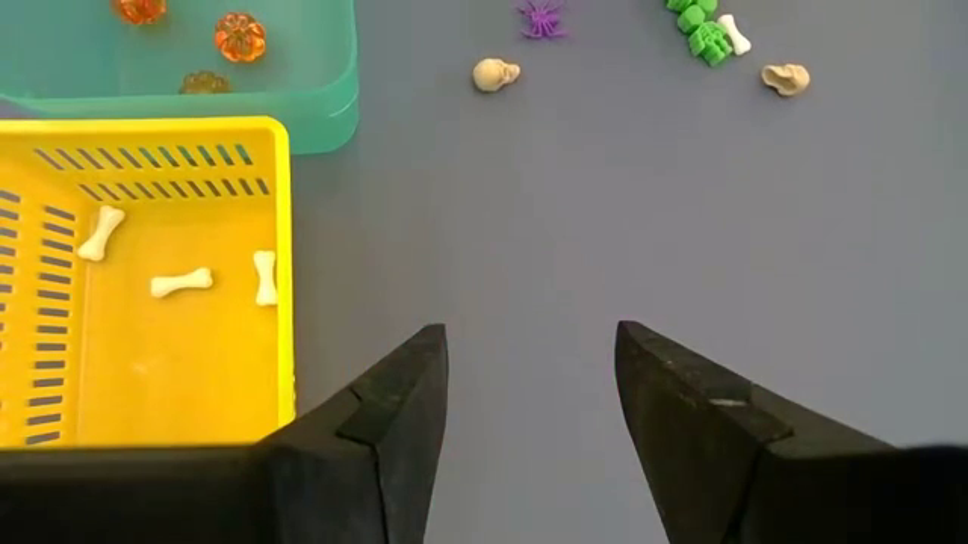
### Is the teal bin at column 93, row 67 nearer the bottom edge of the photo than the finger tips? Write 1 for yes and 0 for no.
0

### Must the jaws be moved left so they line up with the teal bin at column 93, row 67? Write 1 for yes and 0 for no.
1

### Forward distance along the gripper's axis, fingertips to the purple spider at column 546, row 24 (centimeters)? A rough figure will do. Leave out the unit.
20

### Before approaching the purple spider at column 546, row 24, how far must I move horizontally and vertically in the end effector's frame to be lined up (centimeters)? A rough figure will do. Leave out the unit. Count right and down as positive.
[2, -9]

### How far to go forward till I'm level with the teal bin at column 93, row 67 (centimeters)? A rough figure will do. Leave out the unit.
14

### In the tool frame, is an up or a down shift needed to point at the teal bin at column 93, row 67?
up

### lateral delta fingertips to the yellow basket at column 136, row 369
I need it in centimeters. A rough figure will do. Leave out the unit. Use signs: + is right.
-16

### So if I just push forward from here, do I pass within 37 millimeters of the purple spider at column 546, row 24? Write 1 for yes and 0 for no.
0

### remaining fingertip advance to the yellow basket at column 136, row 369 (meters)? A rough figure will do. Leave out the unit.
0.09

